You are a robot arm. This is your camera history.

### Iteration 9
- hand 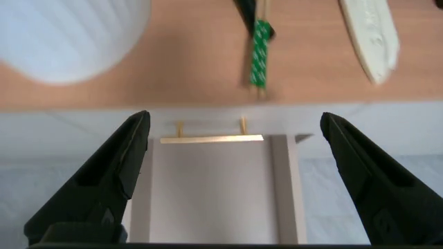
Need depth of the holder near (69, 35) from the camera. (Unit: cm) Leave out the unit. 16.5

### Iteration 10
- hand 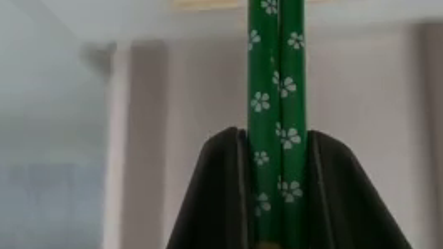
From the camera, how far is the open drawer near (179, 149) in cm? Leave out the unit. 68.4
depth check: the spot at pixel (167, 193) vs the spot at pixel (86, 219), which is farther spot at pixel (86, 219)
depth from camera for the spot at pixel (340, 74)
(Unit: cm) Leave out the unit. 67.7
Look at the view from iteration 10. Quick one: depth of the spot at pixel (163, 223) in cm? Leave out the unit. 64.6
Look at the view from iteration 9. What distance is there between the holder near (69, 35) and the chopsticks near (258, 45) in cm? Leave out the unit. 16.4
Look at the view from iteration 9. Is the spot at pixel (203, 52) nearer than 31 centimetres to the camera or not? yes
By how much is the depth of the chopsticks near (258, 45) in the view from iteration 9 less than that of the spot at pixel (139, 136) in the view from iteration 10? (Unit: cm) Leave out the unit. 36.2
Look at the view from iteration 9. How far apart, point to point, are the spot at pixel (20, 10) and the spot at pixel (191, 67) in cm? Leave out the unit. 13.7
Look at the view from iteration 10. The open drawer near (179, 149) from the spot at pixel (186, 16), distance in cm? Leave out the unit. 24.7
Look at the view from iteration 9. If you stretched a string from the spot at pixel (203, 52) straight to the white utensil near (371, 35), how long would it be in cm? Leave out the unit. 18.1
